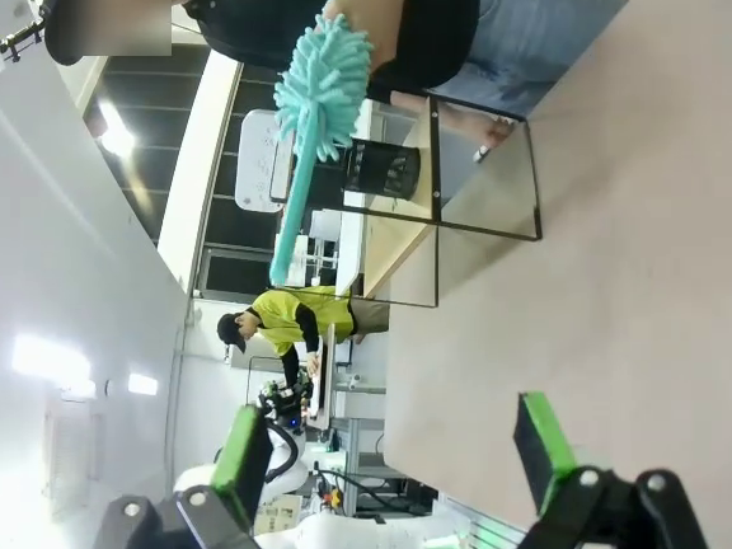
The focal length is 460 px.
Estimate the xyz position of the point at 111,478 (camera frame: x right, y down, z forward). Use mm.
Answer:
(-2267, 1792, 3336)

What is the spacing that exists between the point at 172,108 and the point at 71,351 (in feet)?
14.416

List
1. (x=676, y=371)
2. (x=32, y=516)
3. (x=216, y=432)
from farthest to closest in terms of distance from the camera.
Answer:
(x=216, y=432) > (x=32, y=516) > (x=676, y=371)

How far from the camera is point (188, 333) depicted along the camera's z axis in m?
6.096

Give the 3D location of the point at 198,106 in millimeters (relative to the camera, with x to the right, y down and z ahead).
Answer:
(-2434, -2471, 6078)

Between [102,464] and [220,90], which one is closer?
[102,464]

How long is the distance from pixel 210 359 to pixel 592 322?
623.0 cm

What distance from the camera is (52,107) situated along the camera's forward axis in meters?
2.089

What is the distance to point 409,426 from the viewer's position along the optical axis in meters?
1.044

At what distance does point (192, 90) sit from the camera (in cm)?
598.2

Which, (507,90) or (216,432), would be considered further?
(216,432)

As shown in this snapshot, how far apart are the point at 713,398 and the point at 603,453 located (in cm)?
15.4

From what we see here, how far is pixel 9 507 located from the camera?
1.707 m

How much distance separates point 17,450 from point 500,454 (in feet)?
8.557

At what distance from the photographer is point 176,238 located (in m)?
5.761

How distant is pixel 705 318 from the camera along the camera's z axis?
1.010 ft

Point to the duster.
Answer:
(318, 94)

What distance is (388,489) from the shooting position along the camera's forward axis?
246.9 centimetres
